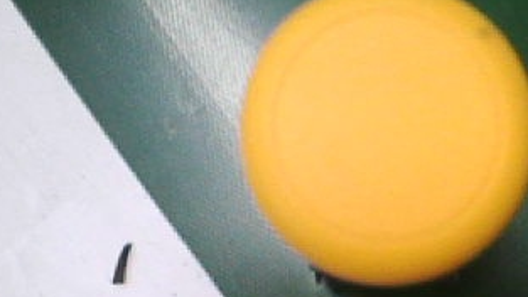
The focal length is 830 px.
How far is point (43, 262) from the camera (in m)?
0.25
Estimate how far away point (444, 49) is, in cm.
8.0
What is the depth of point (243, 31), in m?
0.18
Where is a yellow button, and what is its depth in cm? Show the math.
Pixel: (390, 107)
Edge pixels: (282, 24), (494, 236)
Size in pixels = √((494 - 282)² + (236 - 24)²) = 300 px
Real size ≈ 3.0 cm
Distance from the camera = focal length · real size / size in pixels = 830 · 3.0 / 300 = 8.3 cm
